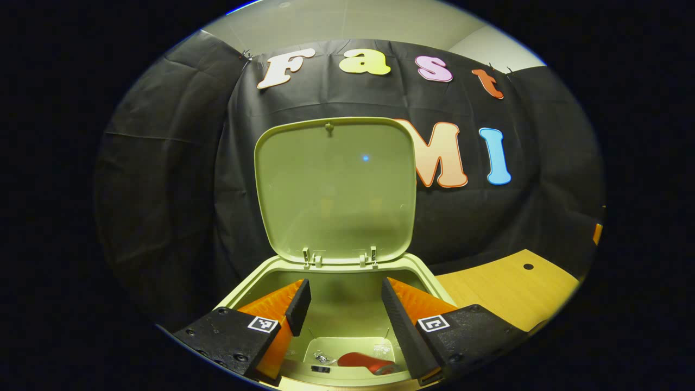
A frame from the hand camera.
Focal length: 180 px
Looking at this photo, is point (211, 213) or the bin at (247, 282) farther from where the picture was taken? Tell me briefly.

Of point (211, 213) and the bin at (247, 282), the camera is farther from point (211, 213).

